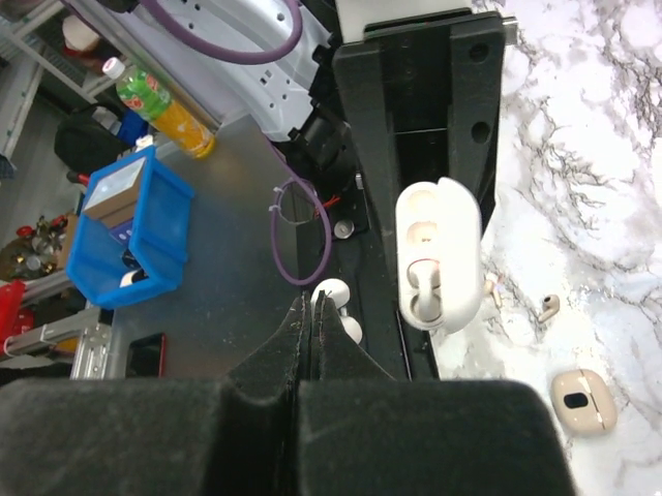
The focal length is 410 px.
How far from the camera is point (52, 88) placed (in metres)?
2.439

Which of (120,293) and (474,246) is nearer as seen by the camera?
(474,246)

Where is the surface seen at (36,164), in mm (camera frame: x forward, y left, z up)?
(2332, 1727, 497)

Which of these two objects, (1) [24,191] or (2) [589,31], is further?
(1) [24,191]

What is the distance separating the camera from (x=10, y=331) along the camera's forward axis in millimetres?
852

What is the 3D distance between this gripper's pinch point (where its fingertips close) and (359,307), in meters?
0.370

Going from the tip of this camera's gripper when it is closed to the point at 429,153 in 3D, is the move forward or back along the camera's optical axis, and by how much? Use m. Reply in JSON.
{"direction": "forward", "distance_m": 0.050}

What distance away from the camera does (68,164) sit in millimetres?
2026

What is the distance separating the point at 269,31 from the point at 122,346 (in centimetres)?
58.4

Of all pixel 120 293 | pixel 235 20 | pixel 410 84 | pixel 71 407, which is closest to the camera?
pixel 71 407

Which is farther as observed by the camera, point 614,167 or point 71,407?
point 614,167

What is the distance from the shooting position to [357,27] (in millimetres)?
192

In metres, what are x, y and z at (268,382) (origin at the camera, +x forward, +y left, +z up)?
(0.073, 0.012, -0.024)

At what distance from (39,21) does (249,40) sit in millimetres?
2258

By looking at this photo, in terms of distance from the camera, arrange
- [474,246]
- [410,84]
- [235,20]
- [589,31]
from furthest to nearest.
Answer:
[589,31] > [235,20] > [410,84] > [474,246]

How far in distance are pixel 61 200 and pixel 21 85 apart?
642 mm

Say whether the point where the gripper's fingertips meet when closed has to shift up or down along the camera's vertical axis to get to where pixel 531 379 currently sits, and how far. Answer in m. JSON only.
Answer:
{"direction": "down", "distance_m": 0.108}

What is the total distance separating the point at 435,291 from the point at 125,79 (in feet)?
2.214

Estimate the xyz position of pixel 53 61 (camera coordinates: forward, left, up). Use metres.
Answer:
(2.190, 1.531, 1.031)

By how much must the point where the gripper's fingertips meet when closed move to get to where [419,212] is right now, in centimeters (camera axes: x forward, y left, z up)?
(3.4, -4.5, 3.7)

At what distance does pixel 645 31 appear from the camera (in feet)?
1.634

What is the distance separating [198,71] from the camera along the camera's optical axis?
735mm

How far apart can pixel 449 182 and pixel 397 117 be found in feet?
0.152

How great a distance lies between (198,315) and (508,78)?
0.573 m

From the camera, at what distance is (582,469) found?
0.351m

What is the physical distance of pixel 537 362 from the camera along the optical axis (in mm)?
401

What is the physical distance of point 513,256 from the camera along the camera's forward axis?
45.6 centimetres
